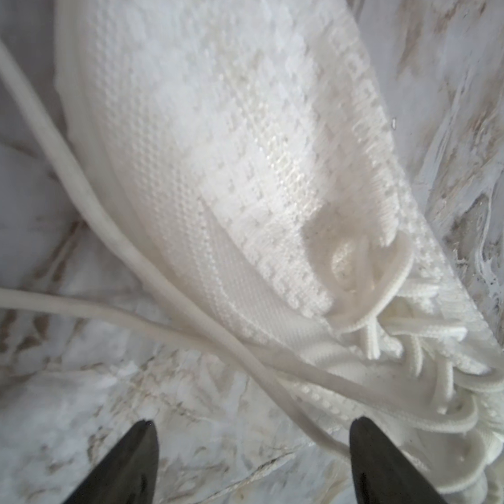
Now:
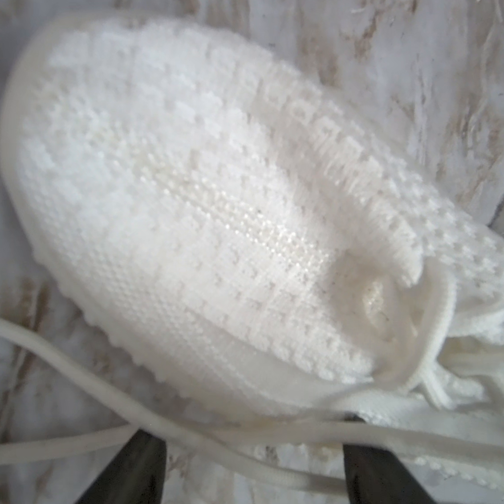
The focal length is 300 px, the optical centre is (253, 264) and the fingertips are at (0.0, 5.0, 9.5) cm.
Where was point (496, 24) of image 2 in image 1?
out of view
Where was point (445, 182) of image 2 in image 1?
[452, 166]
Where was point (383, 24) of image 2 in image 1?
[460, 13]
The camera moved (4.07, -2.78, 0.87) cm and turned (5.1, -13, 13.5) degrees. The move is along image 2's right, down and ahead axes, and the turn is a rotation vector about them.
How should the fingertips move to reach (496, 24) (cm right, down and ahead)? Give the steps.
Same point in image 1: out of view, so can't triangulate
Depth: about 11.0 cm
Right of the camera: about 8.9 cm
Down from the camera: about -8.3 cm
Offset = (right, down, depth) - fingertips = (8.9, -8.3, 11.0) - (0.0, 5.0, 9.5) = (8.9, -13.3, 1.5) cm
Would the fingertips close on that exact spot? no
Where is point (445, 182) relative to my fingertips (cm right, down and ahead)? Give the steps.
Same point in image 1: (452, 166)
Lens distortion: small
With the camera's turn undone = (452, 166) rotated by (-5.1, 13, -13.5) degrees = (526, 120)
Shift in x = 526 - 445 = 81 px
Pixels from centre = 526 - 253 = 273 px
Depth = (focal length * move right - pixels from centre * move ahead) / shift = (300 * 4.07 - 273 * 0.87) / 81 = (1221 - 237.51) / 81 = 983.49 / 81 = 12.1 cm
Right of the camera: about 7.8 cm
Down from the camera: about -3.1 cm
Offset = (right, down, depth) - fingertips = (7.8, -3.1, 12.1) - (0.0, 5.0, 9.5) = (7.8, -8.1, 2.6) cm
Would the fingertips close on that exact spot? no
